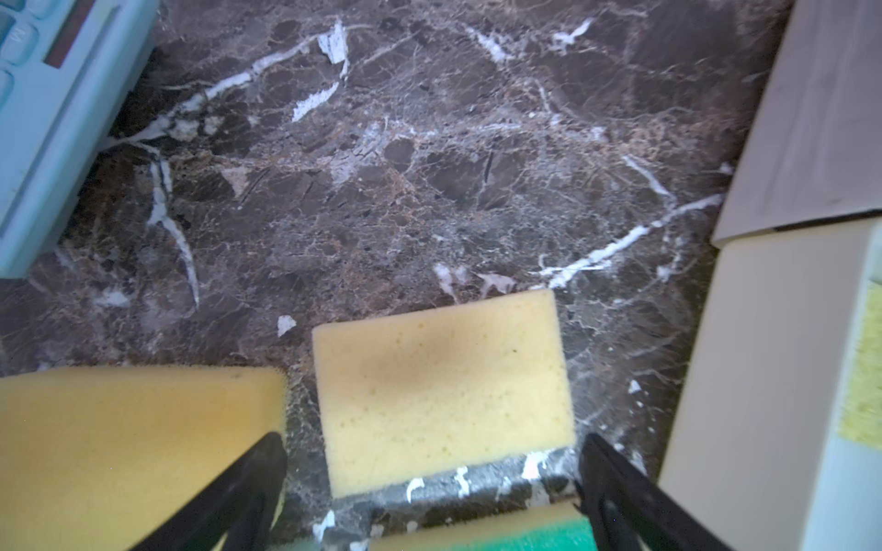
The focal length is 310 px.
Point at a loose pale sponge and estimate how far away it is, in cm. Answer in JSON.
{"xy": [443, 381], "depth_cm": 14.1}
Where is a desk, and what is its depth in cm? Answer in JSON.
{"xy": [430, 166], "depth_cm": 16.7}
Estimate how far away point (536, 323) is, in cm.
14.5
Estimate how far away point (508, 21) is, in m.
0.175
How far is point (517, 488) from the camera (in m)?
0.162
